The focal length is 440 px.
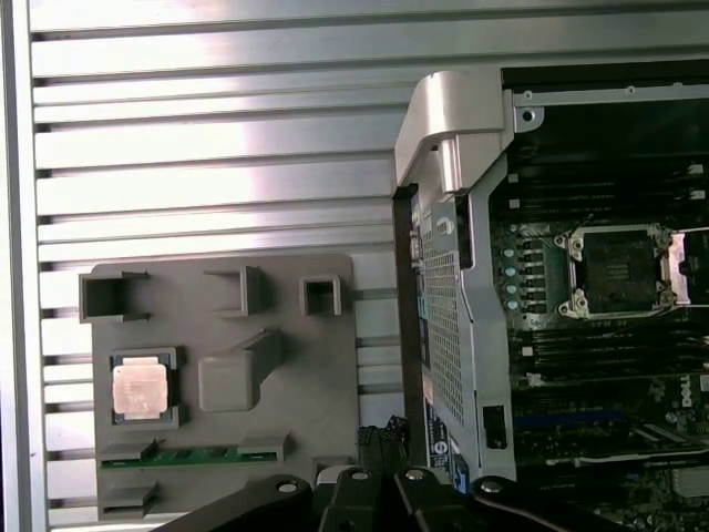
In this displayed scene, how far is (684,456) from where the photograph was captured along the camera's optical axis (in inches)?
11.07

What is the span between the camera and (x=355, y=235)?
37.4cm

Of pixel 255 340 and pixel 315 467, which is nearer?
pixel 255 340

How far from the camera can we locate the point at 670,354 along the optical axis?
0.349m

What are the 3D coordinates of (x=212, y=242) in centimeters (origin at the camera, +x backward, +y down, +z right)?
(-37.3, -2.5, -12.0)

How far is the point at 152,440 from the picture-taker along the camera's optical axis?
0.359 metres

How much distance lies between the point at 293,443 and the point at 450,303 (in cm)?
20.1

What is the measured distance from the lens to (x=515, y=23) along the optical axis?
37.6 cm

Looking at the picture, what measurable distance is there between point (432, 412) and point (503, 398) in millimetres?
160

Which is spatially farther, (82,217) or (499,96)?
(82,217)

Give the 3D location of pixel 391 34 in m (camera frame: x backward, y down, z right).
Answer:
(-0.377, -0.205, 0.033)

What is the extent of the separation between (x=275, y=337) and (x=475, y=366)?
0.192 meters

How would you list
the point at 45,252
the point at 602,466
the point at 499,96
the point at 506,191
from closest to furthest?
1. the point at 499,96
2. the point at 602,466
3. the point at 506,191
4. the point at 45,252

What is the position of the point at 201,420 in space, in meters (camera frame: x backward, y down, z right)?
(-0.362, 0.123, -0.126)

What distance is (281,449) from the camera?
13.31 inches

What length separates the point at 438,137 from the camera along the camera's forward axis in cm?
21.2

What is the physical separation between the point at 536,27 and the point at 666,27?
0.112m

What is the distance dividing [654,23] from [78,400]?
590 mm

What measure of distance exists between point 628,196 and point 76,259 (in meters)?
0.465

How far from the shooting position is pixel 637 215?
1.164 feet

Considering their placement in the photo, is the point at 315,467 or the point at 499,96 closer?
the point at 499,96

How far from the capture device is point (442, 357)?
10.77 inches

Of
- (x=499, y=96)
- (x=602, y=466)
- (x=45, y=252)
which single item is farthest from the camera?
(x=45, y=252)
